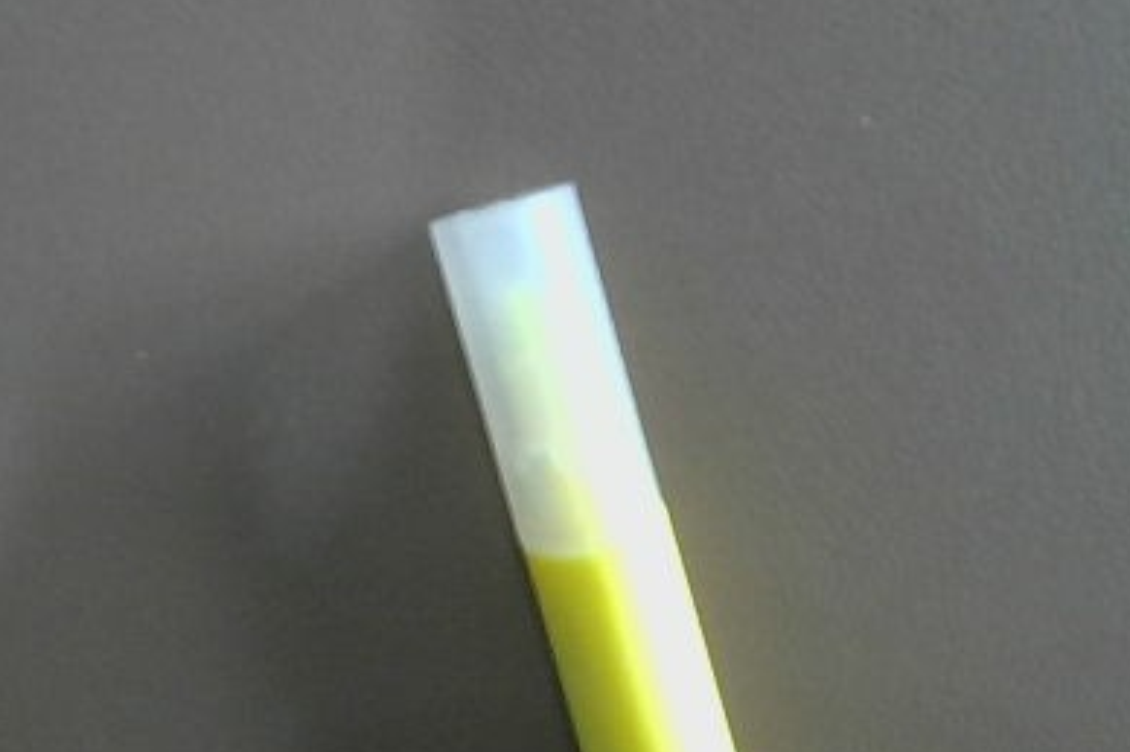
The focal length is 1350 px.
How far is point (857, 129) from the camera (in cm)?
14.5
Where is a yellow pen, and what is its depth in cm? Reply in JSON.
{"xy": [519, 275], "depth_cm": 13.4}
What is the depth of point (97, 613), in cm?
14.7
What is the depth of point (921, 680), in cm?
14.8
